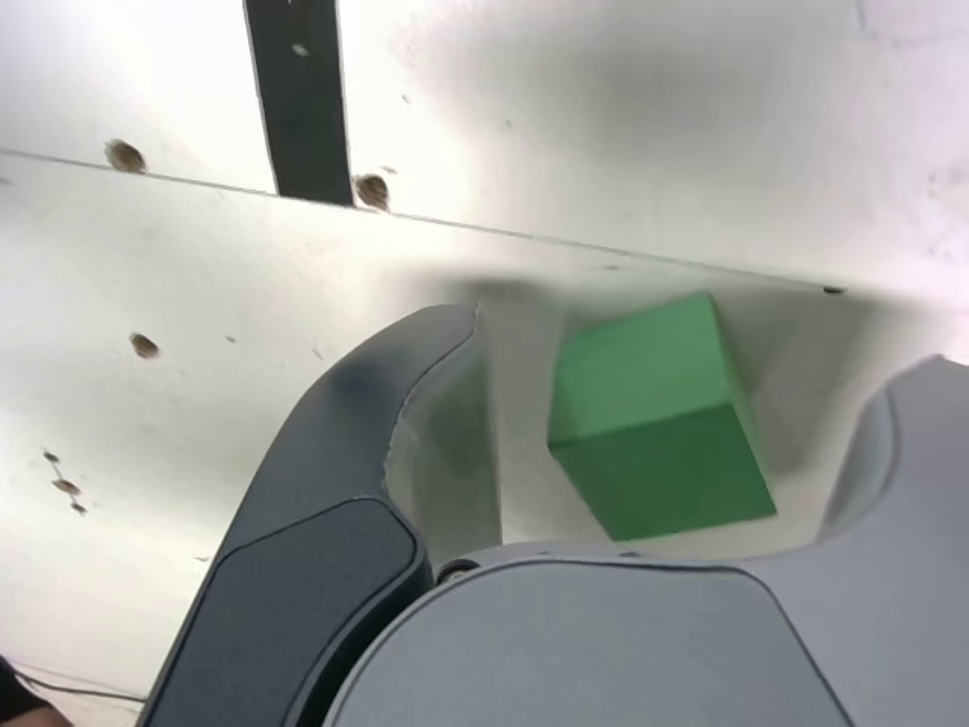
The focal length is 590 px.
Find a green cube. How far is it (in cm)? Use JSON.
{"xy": [651, 424], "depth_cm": 12.2}
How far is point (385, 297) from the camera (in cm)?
16.3
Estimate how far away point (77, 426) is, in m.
0.229
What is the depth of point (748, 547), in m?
0.201
